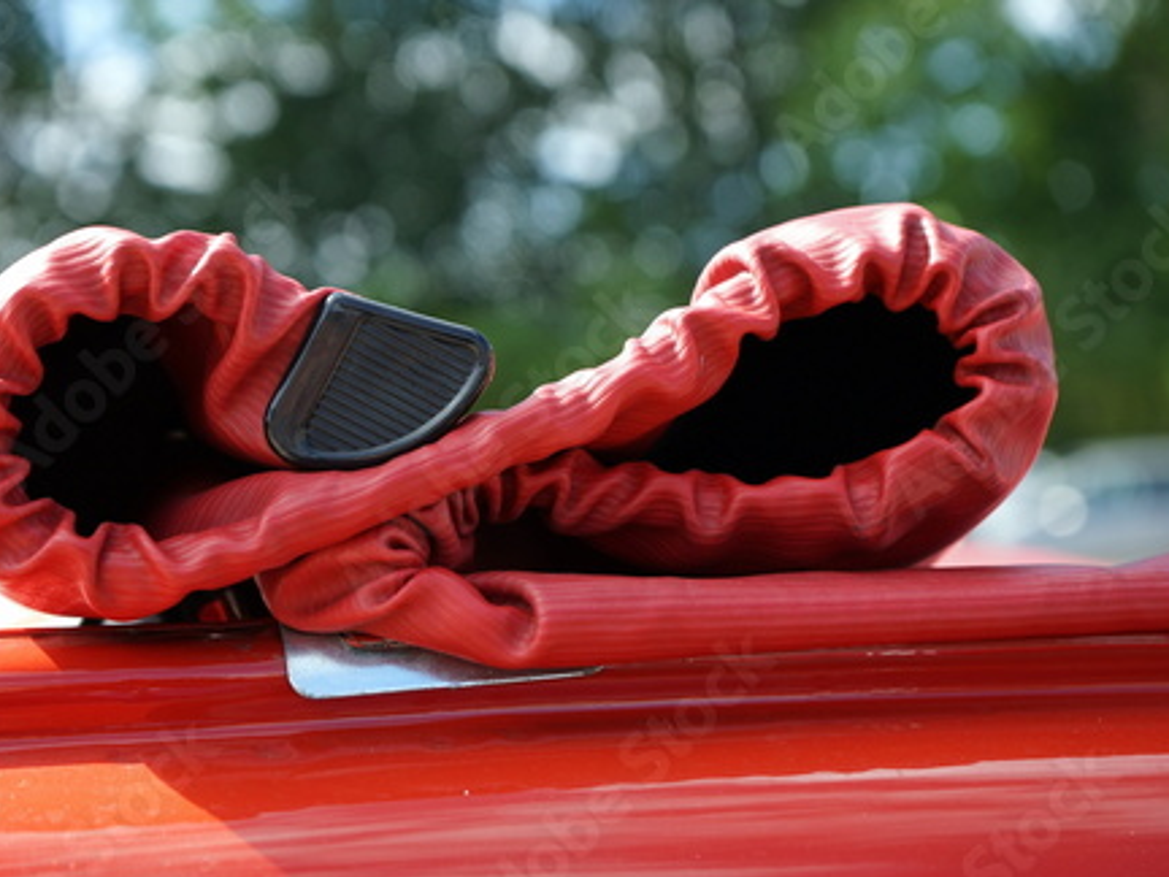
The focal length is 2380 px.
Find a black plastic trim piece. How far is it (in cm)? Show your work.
Position in the image: (374, 385)
Edges: (266, 429), (485, 339)
Size in the image = sqrt((485 - 266)^2 + (429 - 339)^2) = 237 px
Physical size ≈ 6.5 cm
Depth = focal length * physical size / size in the image = 2380 * 6.5 / 237 = 65.3 cm
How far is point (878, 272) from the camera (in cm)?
66.7
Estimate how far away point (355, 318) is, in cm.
65.1
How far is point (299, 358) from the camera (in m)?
0.652
